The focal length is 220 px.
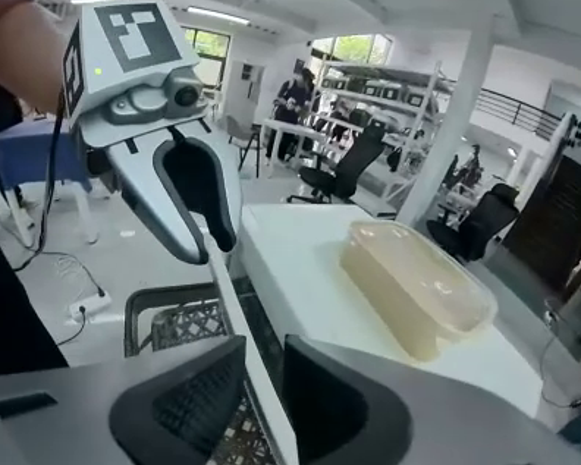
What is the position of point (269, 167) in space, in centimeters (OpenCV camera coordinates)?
(-31.6, -98.8, 329.0)

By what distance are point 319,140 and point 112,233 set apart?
295.3cm

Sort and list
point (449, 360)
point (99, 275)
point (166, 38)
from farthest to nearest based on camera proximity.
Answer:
point (99, 275) → point (449, 360) → point (166, 38)

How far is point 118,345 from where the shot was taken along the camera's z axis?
81.1 centimetres

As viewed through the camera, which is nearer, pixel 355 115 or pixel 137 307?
pixel 137 307

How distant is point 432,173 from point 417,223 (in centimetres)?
73.8

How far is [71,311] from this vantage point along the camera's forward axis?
2.552 feet

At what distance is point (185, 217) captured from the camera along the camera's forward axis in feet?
0.450

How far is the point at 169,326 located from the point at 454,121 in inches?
118.94

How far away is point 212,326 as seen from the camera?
1.402ft

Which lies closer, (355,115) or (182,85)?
(182,85)

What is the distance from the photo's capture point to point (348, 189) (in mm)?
2300

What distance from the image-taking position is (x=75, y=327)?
75.4cm

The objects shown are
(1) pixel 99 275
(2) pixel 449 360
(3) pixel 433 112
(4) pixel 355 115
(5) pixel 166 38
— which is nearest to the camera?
(5) pixel 166 38

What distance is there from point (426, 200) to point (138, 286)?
121.13 inches

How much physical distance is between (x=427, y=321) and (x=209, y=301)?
1.475 feet

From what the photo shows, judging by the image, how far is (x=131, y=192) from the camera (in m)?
0.120

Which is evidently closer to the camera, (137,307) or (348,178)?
(137,307)

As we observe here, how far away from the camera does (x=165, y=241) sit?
0.134 m

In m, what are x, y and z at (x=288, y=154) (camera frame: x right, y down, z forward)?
(-0.028, -1.456, 4.019)

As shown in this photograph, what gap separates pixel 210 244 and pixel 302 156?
4.274 m

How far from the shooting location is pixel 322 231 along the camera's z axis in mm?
317

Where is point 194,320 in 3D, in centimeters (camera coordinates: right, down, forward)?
(-20.2, 18.9, 42.6)
